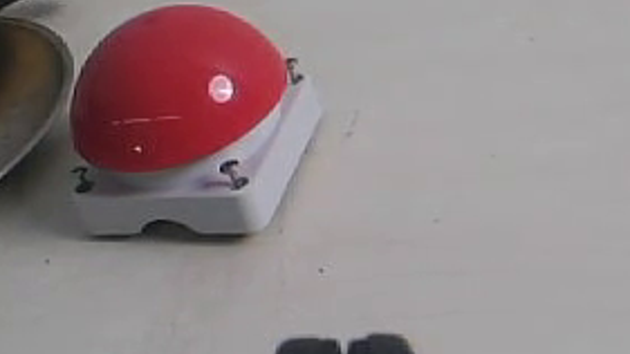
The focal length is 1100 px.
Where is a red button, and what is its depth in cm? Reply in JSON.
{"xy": [184, 77], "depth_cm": 43.6}
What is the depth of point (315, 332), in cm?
39.2
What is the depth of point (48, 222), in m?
0.487
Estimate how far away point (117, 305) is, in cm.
43.1
